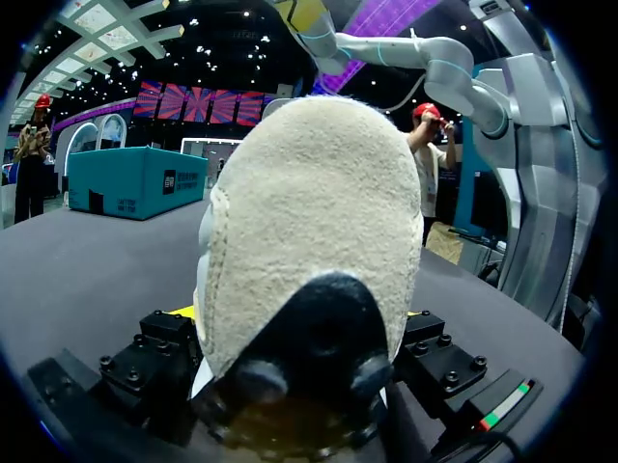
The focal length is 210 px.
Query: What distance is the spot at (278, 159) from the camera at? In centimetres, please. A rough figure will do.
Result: 5
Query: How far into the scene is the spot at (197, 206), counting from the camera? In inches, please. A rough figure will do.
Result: 20
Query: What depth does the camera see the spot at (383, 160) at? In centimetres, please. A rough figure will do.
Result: 5
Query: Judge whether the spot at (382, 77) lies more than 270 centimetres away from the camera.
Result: Yes.
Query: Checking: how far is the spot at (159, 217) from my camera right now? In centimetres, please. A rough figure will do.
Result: 34
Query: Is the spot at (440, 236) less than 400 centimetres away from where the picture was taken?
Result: Yes.
